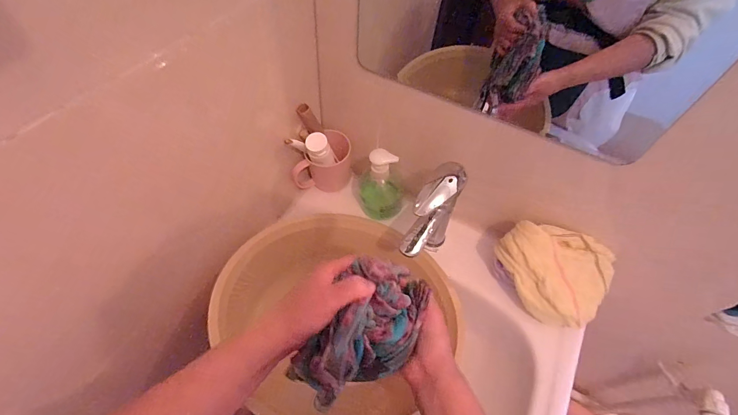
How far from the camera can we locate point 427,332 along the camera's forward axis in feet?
1.271

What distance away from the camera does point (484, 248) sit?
0.651m

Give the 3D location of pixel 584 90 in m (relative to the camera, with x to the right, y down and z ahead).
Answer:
(0.488, -0.265, 0.780)

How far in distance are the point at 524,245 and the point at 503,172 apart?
0.531ft

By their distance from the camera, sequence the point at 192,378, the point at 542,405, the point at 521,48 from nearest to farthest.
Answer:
the point at 192,378 → the point at 542,405 → the point at 521,48

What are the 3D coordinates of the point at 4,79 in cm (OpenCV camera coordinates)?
(-24.3, -8.5, 22.9)

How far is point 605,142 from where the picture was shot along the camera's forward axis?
873 millimetres

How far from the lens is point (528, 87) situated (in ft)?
2.241

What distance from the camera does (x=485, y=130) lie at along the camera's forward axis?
1.981 feet

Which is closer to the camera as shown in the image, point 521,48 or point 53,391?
point 53,391

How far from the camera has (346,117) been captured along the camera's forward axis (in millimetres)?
649

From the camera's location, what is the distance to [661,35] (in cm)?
61.6

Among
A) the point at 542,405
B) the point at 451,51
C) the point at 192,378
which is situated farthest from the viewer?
the point at 451,51

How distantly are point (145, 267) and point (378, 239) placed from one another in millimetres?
376

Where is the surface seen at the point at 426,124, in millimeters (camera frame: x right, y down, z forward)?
(102, -149, 616)

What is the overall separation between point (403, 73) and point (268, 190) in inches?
18.83

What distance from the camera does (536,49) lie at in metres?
0.652

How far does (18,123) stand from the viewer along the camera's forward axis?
0.248 m

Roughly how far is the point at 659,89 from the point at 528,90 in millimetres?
324

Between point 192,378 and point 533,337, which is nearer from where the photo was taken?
point 192,378

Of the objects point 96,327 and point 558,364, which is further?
point 558,364

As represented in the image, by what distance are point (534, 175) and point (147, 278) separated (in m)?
0.648

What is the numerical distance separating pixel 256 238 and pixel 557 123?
75.0cm
